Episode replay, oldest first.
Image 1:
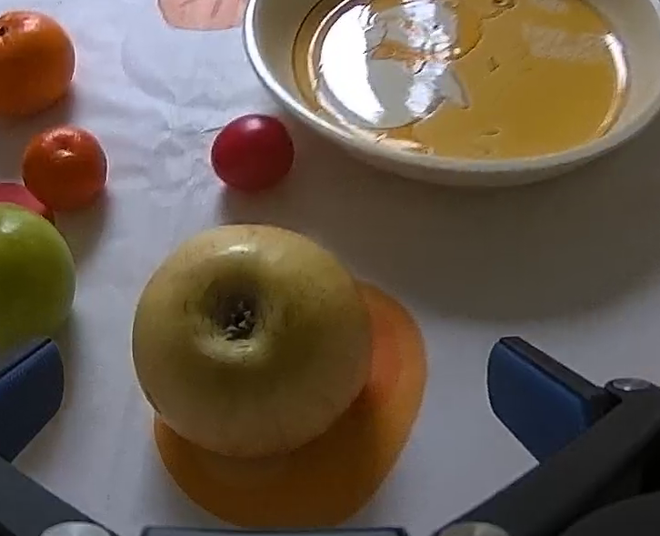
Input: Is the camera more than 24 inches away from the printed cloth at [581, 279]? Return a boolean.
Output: false
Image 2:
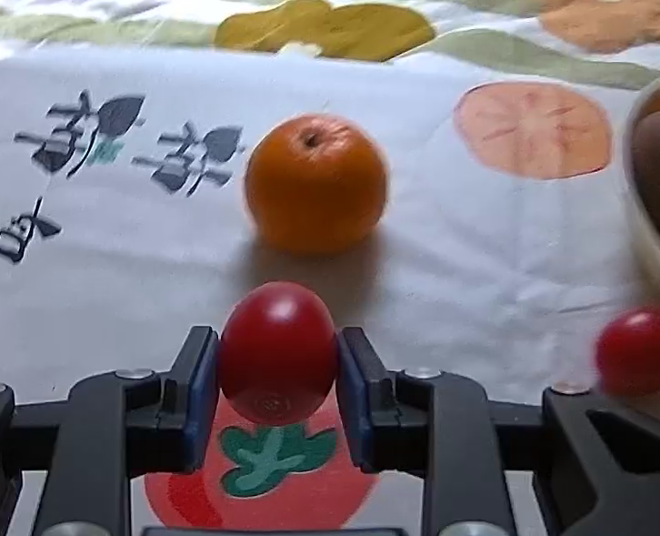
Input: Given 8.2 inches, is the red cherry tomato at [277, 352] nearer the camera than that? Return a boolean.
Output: true
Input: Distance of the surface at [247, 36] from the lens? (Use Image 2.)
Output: Around 29.9 inches.
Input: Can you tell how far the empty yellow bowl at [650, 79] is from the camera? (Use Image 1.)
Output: Around 10.4 inches.
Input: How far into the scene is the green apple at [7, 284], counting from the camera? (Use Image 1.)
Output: Its depth is about 8.5 inches.
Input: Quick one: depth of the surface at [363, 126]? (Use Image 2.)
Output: I'd say 13.1 inches.
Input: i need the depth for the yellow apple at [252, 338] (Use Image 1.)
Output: 7.2 inches, roughly.
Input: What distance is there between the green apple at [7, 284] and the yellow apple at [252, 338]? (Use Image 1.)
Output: Close to 3.8 inches.
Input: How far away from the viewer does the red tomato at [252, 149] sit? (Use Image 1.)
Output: 10.5 inches or so.
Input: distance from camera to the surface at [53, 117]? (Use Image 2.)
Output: That's 13.8 inches.
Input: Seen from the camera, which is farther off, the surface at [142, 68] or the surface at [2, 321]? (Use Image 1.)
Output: It would be the surface at [142, 68].
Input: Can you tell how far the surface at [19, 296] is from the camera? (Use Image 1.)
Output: The surface at [19, 296] sits about 8.6 inches away.
